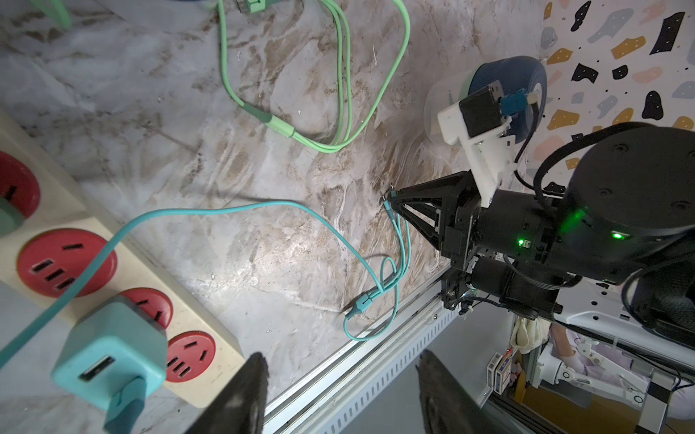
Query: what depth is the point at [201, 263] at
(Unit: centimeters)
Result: 19.6 cm
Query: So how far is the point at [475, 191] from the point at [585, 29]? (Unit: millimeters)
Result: 525 mm
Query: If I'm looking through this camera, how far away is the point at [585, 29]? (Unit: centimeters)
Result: 47.2 cm
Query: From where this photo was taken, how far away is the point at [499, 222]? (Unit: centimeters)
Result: 22.0 cm
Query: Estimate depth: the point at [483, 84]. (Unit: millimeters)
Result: 259 mm
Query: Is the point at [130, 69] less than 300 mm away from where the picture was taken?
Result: Yes
